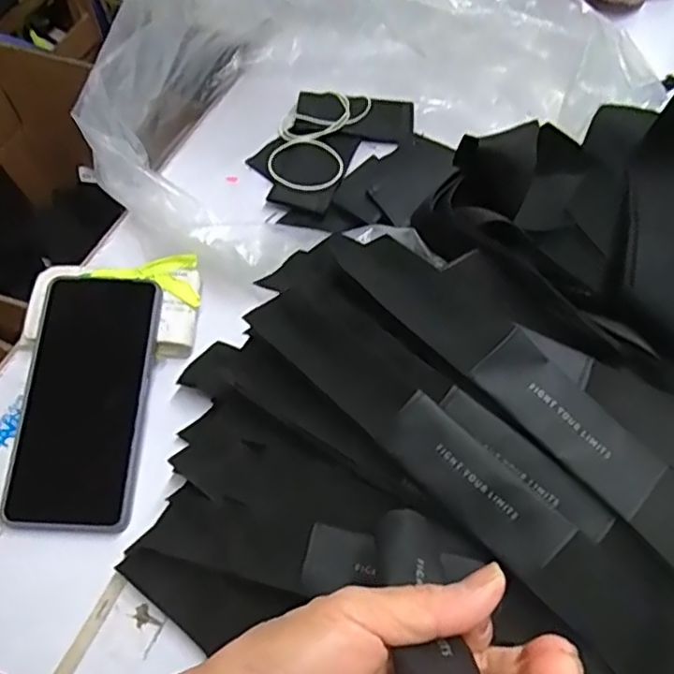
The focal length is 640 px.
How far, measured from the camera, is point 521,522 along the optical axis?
31.9cm

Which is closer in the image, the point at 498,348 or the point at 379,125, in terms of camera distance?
the point at 498,348

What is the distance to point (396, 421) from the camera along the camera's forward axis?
0.331 metres

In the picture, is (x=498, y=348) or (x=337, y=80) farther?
(x=337, y=80)

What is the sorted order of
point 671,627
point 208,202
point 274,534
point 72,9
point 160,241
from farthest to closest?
1. point 72,9
2. point 208,202
3. point 160,241
4. point 274,534
5. point 671,627

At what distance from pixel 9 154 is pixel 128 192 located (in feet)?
2.310

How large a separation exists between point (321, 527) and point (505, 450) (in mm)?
109

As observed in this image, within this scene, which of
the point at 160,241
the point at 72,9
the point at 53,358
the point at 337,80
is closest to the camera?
the point at 53,358

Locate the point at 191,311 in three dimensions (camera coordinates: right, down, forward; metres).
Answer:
(-0.104, -0.018, 0.453)

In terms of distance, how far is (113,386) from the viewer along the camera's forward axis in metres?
0.412

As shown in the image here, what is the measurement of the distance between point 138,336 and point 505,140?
0.269 metres

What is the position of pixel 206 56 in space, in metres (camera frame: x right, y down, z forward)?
(-0.112, -0.240, 0.545)

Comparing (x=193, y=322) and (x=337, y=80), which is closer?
(x=193, y=322)

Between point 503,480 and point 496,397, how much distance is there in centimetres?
4.2

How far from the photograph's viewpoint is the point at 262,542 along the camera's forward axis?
1.176 ft

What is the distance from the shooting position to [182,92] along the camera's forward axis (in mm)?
547

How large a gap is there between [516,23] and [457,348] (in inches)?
10.03

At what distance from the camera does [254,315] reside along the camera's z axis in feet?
1.189

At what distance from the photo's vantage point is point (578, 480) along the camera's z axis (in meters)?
0.325

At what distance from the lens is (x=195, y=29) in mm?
493

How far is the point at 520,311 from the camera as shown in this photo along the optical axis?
37.8cm

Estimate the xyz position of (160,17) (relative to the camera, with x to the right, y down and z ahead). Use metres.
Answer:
(-0.128, -0.232, 0.462)

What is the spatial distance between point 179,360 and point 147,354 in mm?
33
